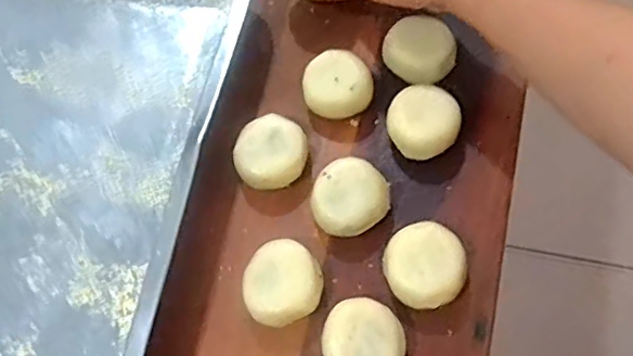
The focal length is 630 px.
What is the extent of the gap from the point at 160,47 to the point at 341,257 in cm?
23.4

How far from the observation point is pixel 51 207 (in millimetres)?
473

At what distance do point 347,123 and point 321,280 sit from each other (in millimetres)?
131

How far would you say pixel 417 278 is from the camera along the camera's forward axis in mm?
414

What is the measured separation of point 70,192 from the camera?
479 mm

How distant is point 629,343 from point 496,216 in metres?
0.769

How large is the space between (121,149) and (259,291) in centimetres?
17.0

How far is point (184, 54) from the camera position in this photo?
1.699 feet

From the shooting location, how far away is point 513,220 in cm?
110.9

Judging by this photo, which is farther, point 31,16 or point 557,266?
point 557,266

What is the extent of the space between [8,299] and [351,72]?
0.297 meters

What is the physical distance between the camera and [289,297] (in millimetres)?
414

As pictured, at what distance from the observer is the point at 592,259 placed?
107.6 centimetres

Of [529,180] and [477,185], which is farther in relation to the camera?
[529,180]

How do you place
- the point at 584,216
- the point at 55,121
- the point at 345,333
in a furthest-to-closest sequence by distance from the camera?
the point at 584,216, the point at 55,121, the point at 345,333

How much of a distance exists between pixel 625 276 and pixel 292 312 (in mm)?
838

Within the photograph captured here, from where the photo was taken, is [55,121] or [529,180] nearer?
[55,121]

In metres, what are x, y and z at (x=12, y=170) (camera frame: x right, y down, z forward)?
(-0.235, -0.005, 0.487)

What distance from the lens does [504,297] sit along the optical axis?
43.92 inches

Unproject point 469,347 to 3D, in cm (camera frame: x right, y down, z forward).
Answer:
(10.1, 11.2, 41.4)

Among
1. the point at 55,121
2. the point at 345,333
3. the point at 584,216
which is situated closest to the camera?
the point at 345,333

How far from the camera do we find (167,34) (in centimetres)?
52.7

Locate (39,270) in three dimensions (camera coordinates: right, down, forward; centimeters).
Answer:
(-20.0, 6.7, 45.4)
